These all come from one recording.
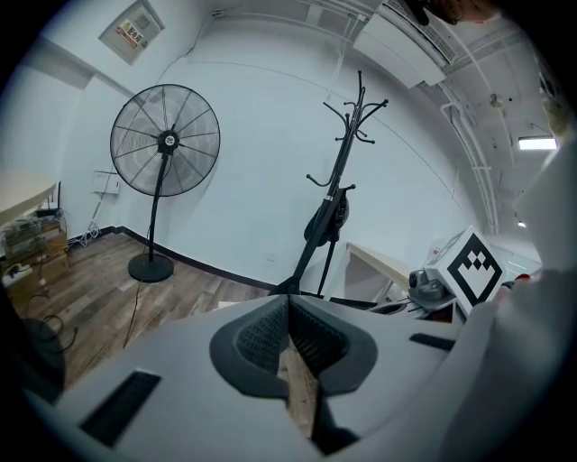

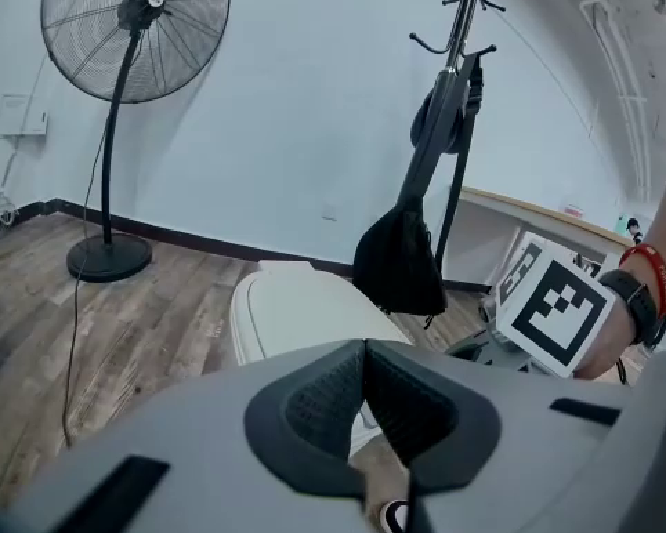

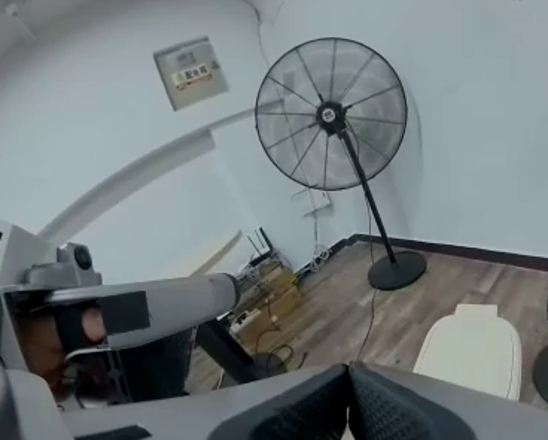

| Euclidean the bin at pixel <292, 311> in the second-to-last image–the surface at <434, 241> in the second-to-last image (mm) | 1309 |
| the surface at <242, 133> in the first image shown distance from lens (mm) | 1050 |
